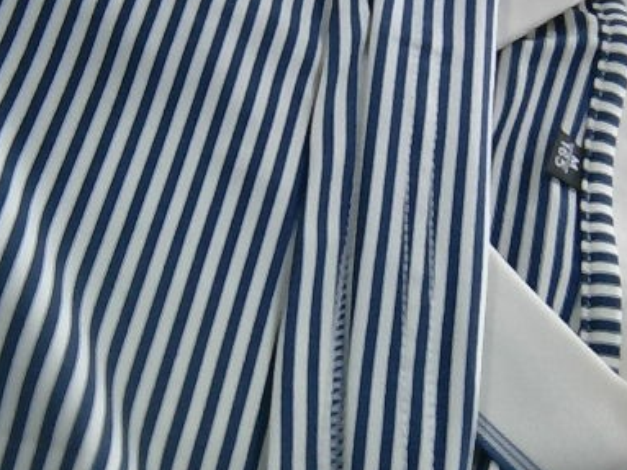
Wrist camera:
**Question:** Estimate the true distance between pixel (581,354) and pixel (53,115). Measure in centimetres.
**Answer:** Around 14.5 centimetres.

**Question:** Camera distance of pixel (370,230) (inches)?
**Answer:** Around 7.5 inches.

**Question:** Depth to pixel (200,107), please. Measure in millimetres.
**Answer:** Around 194 millimetres.

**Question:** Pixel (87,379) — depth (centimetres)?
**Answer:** Around 15.7 centimetres.

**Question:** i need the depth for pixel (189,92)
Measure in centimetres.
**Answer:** Around 19.4 centimetres.

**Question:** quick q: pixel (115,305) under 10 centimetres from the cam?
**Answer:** No.

